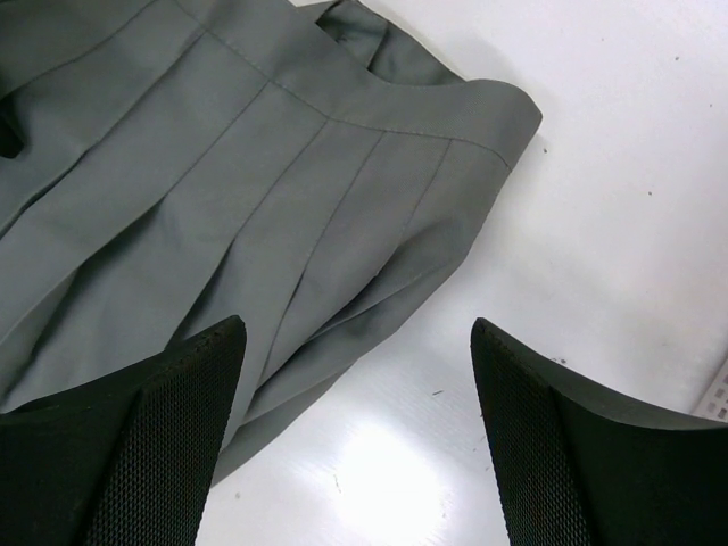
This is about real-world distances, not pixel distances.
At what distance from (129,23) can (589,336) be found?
347 millimetres

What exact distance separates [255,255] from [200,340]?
0.137 meters

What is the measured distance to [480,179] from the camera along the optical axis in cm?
26.1

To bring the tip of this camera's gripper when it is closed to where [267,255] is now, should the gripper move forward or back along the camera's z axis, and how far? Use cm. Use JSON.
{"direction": "forward", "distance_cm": 10.2}

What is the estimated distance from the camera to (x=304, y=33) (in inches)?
9.84

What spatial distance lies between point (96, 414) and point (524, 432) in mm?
82

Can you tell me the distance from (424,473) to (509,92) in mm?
258

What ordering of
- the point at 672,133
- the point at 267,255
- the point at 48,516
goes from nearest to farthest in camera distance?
1. the point at 48,516
2. the point at 267,255
3. the point at 672,133

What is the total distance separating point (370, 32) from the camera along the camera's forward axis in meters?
0.255

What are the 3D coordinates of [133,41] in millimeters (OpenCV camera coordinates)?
(-137, -130, 251)

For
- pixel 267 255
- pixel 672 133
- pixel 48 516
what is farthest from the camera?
pixel 672 133

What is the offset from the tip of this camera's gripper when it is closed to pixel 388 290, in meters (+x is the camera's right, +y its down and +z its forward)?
(0.014, -0.007, 0.119)

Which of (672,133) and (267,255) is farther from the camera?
(672,133)

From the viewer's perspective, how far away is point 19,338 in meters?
0.243

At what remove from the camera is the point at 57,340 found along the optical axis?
0.253m

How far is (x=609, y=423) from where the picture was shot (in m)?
0.065

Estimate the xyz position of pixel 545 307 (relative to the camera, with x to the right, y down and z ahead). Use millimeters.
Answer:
(117, 26, 303)

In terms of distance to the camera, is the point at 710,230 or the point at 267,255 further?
the point at 710,230

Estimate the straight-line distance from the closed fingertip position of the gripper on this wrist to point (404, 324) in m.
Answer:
0.158

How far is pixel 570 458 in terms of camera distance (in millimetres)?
73

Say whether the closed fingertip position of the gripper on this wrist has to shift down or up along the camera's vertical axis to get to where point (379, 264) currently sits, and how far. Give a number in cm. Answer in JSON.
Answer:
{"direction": "up", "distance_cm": 2.2}

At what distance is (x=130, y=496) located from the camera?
0.080m

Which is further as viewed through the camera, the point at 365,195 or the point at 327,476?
the point at 327,476

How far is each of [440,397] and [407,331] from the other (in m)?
0.053

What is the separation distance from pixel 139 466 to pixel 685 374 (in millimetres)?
347

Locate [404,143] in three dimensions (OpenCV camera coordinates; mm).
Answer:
(18, -74, 262)

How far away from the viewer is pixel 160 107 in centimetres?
25.8
